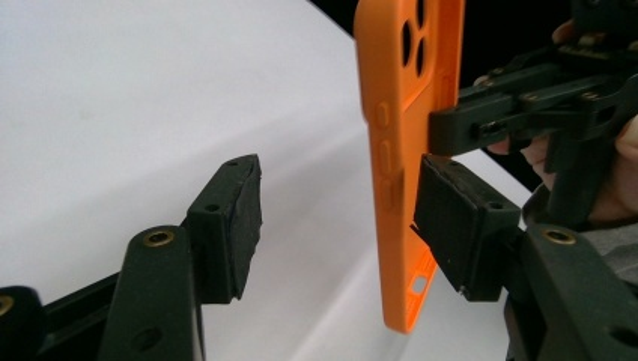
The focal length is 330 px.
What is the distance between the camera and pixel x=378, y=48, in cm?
8.8 centimetres
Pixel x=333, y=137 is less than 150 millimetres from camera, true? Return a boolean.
false
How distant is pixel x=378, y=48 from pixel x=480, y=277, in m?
0.064 metres
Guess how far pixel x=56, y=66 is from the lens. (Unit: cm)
24.5 centimetres
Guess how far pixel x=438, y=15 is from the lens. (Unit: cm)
13.7 centimetres
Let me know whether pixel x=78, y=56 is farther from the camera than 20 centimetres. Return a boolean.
true
